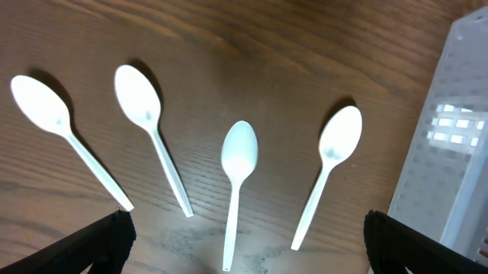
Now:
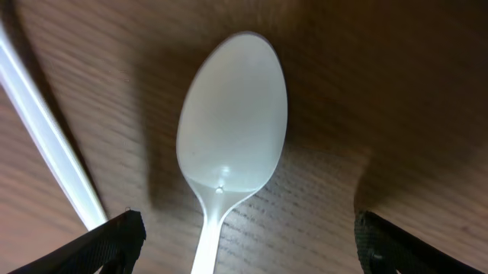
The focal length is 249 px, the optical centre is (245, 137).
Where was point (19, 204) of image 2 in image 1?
[153, 202]
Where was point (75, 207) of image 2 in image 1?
[177, 197]
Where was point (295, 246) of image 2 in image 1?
[266, 196]
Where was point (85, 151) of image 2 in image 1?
[181, 171]
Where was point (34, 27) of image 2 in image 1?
[166, 132]
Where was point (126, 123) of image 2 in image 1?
[195, 158]
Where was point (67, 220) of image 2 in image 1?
[172, 205]
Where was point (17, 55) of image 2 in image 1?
[160, 142]
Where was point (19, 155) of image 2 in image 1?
[155, 179]
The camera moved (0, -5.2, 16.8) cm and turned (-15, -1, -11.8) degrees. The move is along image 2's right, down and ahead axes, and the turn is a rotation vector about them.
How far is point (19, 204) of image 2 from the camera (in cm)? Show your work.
Match in image 1: (153, 202)
Lens distortion: small
Corrected for the turn = (153, 202) rotated by (15, 1, 11.8) degrees = (156, 117)
Shift in x = 156 − 19 = 137 px
Pixels from centre = 156 − 245 = -89 px
Depth = (focal length × move right − pixels from centre × move ahead) / shift = (249 × 0 − (-89) × 16.8) / 137 = (0 − (-1495.2)) / 137 = 1495.2 / 137 = 10.9 cm
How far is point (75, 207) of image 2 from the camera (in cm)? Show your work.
Match in image 1: (177, 197)
Lens distortion: small
Corrected for the turn = (177, 197) rotated by (15, 1, 11.8) degrees = (179, 117)
Shift in x = 179 − 75 = 104 px
Pixels from centre = 179 − 245 = -66 px
Depth = (focal length × move right − pixels from centre × move ahead) / shift = (249 × 0 − (-66) × 16.8) / 104 = (0 − (-1108.8)) / 104 = 1108.8 / 104 = 10.7 cm
